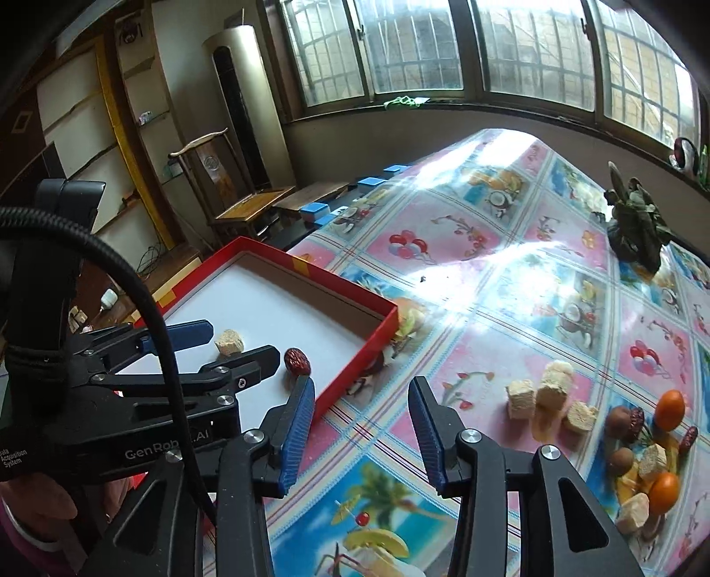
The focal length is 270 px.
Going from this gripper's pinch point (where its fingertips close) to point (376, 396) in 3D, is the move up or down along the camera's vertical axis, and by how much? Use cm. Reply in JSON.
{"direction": "down", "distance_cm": 2.5}

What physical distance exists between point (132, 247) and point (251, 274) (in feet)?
6.188

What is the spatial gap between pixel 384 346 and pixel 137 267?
2127 mm

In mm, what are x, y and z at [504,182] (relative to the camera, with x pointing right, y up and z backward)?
(221, 201, -333)

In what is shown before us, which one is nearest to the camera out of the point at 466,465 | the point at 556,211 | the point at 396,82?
the point at 466,465

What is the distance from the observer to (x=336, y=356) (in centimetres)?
22.6

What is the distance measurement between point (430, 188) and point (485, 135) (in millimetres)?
244

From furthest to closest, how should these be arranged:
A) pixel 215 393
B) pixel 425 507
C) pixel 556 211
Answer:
pixel 556 211
pixel 425 507
pixel 215 393

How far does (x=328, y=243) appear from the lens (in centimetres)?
33.3

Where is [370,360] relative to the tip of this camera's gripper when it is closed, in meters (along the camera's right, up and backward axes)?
(0.009, 0.001, -0.089)

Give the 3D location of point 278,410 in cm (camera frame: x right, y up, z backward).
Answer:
(-2.9, -3.4, -9.2)

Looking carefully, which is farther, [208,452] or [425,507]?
[425,507]

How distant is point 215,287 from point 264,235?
46.15 inches

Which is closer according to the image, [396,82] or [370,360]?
[370,360]

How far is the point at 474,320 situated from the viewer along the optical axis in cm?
23.1

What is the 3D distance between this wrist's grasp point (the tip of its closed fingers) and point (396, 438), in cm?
7.1

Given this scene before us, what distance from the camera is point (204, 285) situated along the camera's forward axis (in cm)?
33.0

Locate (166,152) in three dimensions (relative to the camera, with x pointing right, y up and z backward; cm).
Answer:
(-125.0, 106.9, -122.5)

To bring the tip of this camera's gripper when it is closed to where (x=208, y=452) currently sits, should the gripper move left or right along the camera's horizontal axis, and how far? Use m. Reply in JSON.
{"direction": "left", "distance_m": 0.048}

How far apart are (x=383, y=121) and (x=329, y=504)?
62.80 inches

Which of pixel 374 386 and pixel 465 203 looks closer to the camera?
pixel 374 386

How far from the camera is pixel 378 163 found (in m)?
1.425

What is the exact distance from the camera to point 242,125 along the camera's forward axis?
4.416 feet

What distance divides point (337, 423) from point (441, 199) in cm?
30.2

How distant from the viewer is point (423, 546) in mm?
118

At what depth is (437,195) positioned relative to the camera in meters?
0.335

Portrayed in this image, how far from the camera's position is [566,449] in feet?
0.440
